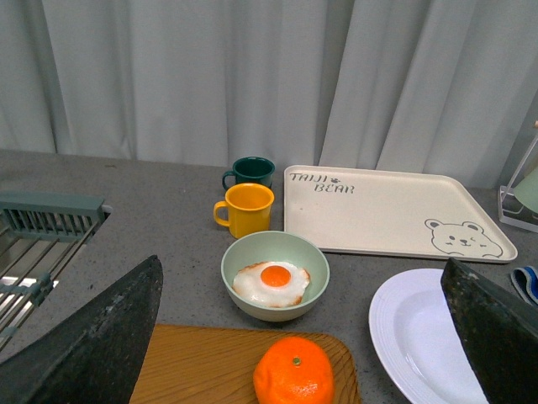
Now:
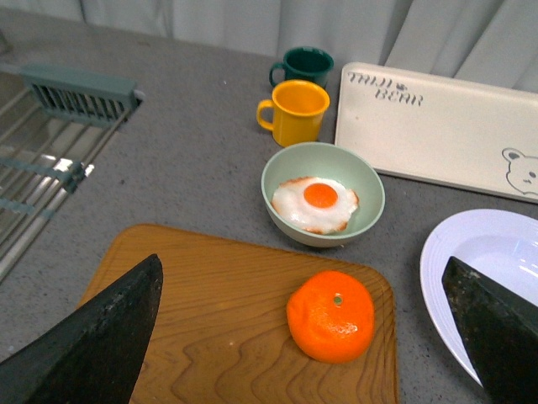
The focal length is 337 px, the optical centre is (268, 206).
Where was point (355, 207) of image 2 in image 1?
[307, 282]
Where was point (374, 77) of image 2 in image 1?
[312, 175]
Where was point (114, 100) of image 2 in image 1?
[83, 216]
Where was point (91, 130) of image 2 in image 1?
[58, 246]
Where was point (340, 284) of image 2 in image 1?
[297, 347]
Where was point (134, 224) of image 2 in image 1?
hidden
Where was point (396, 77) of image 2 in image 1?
[330, 174]
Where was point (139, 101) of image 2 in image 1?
[107, 214]
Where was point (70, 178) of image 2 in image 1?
[38, 290]
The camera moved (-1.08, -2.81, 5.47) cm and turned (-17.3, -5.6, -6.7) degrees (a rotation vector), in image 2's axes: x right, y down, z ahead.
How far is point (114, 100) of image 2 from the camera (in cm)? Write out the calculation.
Same point in image 1: (83, 216)
Lens distortion: small
With the camera's turn undone = (83, 216) rotated by (17.3, 5.6, 6.7) degrees = (123, 94)
Shift in x = 123 - 114 = 9 px, too small to triangulate
Depth by eye ≈ 55.0 cm
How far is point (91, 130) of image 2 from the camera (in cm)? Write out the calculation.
Same point in image 1: (58, 246)
Lens distortion: small
With the camera's turn undone = (58, 246) rotated by (17.3, 5.6, 6.7) degrees = (100, 122)
Shift in x = 100 - 91 = 9 px, too small to triangulate
Depth by eye ≈ 56.8 cm
